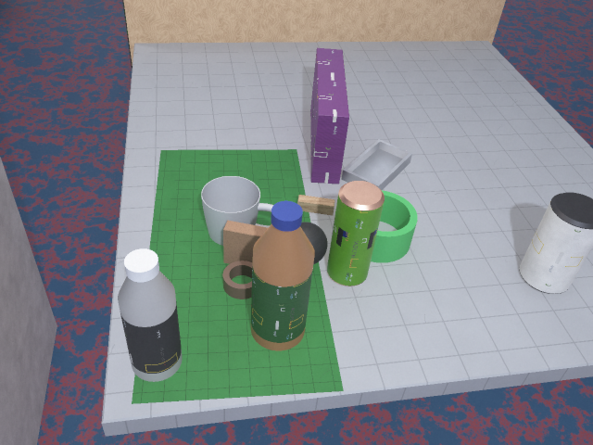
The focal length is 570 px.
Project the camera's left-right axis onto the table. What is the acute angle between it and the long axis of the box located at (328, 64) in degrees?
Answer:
89 degrees
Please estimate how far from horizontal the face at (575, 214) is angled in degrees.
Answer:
1 degree
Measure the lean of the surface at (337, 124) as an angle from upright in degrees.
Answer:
0 degrees
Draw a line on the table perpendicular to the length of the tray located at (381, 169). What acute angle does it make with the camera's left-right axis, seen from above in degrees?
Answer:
32 degrees
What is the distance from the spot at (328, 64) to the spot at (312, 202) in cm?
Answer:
25.1cm
